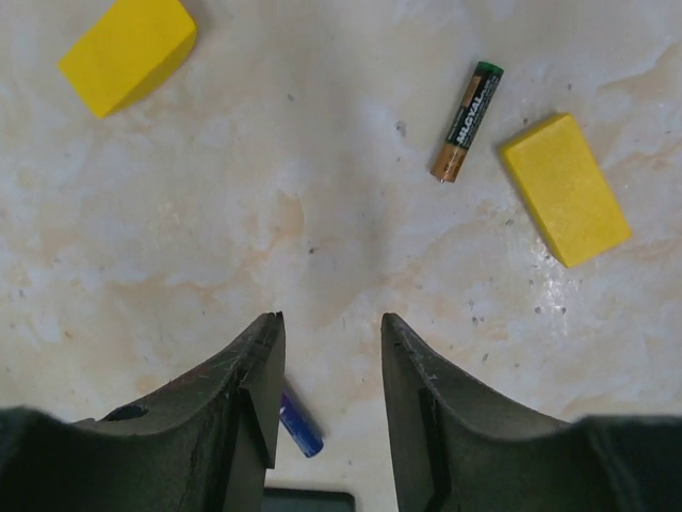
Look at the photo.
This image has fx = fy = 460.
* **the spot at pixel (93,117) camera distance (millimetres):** 191
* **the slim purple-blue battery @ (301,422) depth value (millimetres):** 208
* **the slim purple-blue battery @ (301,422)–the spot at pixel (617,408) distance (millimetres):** 136
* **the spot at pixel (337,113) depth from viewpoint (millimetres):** 177
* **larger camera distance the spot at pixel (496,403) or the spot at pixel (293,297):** spot at pixel (293,297)
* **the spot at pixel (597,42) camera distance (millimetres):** 158
